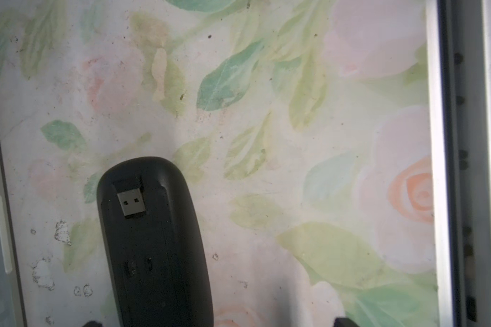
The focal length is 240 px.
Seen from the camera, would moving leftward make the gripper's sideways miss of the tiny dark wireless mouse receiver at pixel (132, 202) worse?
no
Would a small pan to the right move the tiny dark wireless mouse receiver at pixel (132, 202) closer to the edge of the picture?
yes
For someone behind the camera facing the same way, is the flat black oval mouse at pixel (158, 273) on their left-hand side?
yes
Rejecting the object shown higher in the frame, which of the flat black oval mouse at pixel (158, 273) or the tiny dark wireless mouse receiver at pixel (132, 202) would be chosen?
the flat black oval mouse
